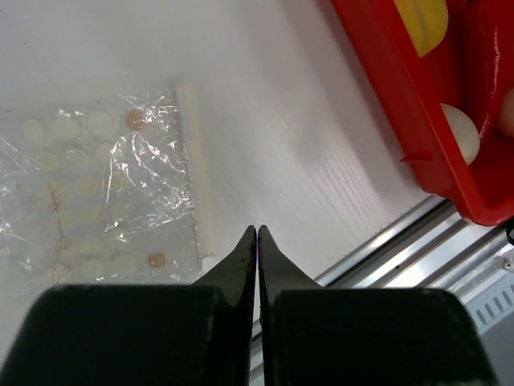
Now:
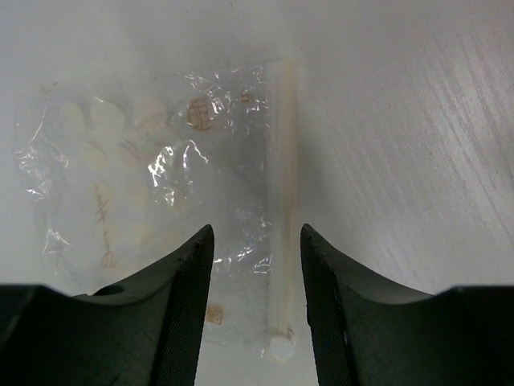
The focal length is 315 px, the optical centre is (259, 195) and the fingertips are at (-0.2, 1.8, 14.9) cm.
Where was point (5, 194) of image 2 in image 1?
out of view
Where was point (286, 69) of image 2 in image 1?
[188, 89]
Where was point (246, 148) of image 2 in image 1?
[170, 135]
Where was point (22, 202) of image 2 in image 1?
out of view
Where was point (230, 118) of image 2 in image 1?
[156, 119]
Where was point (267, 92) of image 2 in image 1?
[178, 102]
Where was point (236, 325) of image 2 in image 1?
[176, 261]
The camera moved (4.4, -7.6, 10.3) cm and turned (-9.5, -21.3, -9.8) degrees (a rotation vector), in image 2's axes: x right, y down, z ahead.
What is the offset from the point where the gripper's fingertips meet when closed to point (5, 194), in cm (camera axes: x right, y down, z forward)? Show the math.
Match in image 1: out of view, so can't triangulate
Estimated depth ≈ 22.9 cm
Right of the camera ≈ -18.8 cm
Down from the camera ≈ -0.1 cm
From the fingertips = (right, down, depth) - fingertips = (-18.8, -0.1, 22.9) - (-0.2, 1.8, 14.9) = (-18.6, -1.9, 8.0) cm
Would closing now pinch that exact spot? no
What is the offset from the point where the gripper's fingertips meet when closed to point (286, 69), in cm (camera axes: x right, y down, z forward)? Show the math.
Match in image 1: (188, 89)
Lens distortion: small
With the camera's turn undone = (188, 89) rotated by (9.5, 21.3, 9.8) degrees = (331, 26)
Disparity in x = 331 - 286 = 45 px
Pixels from centre = 331 - 259 = 72 px
Depth = (focal length * move right - pixels from centre * move ahead) / disparity = (315 * 4.4 - 72 * 10.3) / 45 = (1386 - 741.6) / 45 = 644.4 / 45 = 14.3 cm
Right of the camera = (x - centre x) * depth / focal length = (286 - 259) * 14.3 / 315 = 1.2 cm
Down from the camera = (y - centre y) * depth / focal length = (69 - 195) * 14.3 / 315 = -5.7 cm
From the fingertips = (right, down, depth) - fingertips = (1.2, -5.7, 14.3) - (-0.2, 1.8, 14.9) = (1.4, -7.5, -0.6) cm
Would closing now pinch that exact spot? no
